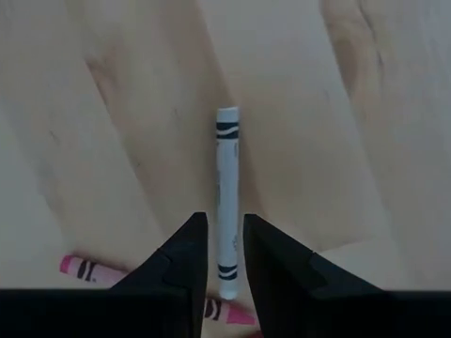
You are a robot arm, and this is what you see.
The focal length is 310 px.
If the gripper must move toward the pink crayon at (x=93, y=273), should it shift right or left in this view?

left

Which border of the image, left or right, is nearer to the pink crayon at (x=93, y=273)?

left

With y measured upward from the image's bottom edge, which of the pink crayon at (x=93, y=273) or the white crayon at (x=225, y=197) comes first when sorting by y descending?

the white crayon

